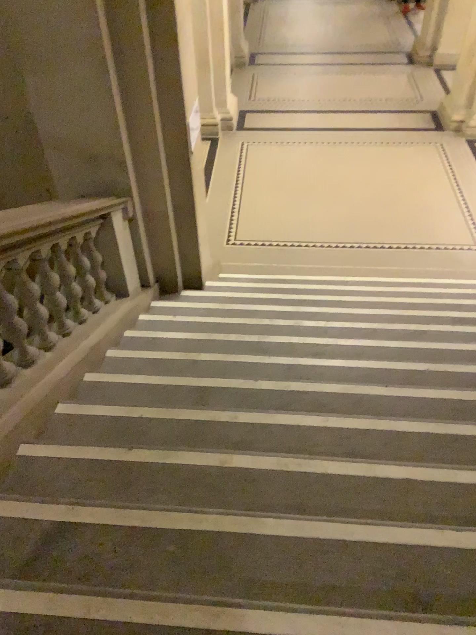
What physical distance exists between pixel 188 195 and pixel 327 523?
2.90 m

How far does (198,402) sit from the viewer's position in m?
2.55

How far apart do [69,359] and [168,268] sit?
5.75ft

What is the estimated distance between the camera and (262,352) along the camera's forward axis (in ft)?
10.5

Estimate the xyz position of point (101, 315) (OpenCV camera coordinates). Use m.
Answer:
(-0.85, 0.03, 3.31)

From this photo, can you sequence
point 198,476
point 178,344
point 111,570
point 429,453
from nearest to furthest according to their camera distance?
point 111,570 < point 198,476 < point 429,453 < point 178,344

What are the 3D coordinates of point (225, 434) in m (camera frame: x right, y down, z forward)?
(-0.05, 0.53, 2.26)

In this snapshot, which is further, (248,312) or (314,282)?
(314,282)

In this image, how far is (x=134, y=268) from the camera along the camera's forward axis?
3.88 meters

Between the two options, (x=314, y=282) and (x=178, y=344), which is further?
(x=314, y=282)

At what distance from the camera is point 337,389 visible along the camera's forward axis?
2.68 metres

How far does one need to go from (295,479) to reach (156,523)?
0.55 metres

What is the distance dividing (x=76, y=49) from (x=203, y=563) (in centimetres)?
274

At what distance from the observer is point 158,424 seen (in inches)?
92.1

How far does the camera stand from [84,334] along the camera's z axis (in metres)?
2.96

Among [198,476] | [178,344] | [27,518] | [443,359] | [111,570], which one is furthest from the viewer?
[178,344]

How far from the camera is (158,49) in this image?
3.19 metres

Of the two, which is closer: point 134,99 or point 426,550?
point 426,550

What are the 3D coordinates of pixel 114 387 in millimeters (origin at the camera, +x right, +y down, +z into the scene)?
(-628, 389, 2678)

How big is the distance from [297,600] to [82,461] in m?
1.01

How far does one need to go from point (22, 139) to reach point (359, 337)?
259 centimetres

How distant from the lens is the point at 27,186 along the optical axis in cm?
369

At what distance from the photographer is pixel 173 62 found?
329 centimetres
